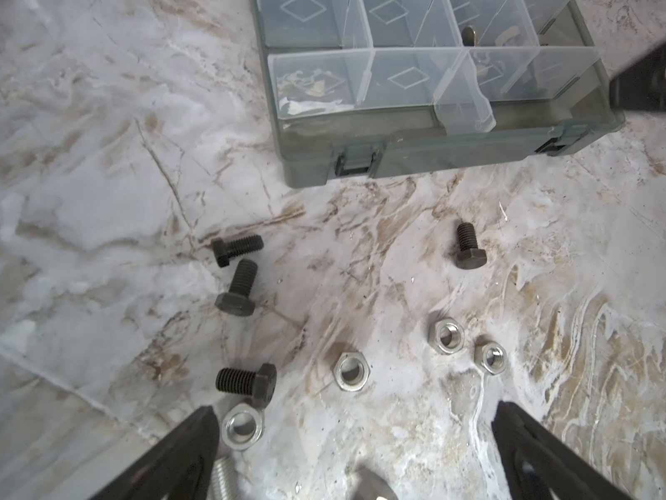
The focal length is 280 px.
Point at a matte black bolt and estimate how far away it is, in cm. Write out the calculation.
Position in the image: (472, 257)
Edges: (471, 223), (471, 268)
Apparent size = 268 − 223 = 45 px
True size ≈ 3.5 cm
Depth = focal length × true size / apparent size = 280 × 3.5 / 45 = 21.8 cm
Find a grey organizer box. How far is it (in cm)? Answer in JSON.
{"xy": [389, 101], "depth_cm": 24.5}
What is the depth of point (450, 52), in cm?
20.8
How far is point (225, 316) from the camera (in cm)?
19.2
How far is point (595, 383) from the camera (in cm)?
23.7
